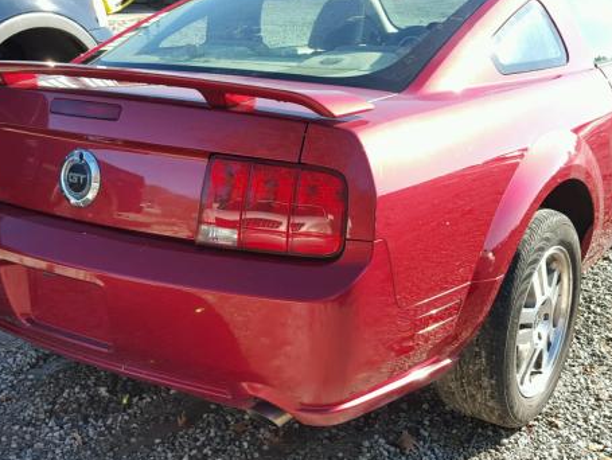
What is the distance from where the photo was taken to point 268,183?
2090mm

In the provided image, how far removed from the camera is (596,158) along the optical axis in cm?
305

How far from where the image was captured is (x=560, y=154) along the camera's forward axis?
2754 millimetres

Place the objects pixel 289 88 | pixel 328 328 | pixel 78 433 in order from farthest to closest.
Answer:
1. pixel 78 433
2. pixel 289 88
3. pixel 328 328

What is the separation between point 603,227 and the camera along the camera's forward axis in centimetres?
332

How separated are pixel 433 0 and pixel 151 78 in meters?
1.23

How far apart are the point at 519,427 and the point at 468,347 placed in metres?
0.49

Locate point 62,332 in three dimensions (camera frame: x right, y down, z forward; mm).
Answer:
(-702, 296, 2458)

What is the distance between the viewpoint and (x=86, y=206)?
7.62 ft

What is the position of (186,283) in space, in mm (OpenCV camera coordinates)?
(-300, 133, 2130)

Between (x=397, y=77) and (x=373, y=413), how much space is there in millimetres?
1192

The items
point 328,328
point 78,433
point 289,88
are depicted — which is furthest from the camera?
point 78,433

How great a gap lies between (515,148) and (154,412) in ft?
5.01

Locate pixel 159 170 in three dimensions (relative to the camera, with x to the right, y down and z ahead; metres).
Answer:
(-0.38, -0.16, 2.20)

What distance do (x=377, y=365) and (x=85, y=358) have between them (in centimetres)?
84

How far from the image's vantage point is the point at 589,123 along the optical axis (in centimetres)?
300

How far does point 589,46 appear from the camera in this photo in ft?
10.9

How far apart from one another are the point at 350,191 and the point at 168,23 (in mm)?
1633

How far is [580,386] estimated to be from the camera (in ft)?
10.6

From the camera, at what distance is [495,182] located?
8.11 feet

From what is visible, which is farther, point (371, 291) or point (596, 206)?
point (596, 206)

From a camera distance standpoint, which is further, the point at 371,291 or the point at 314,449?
the point at 314,449

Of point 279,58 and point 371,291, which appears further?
point 279,58
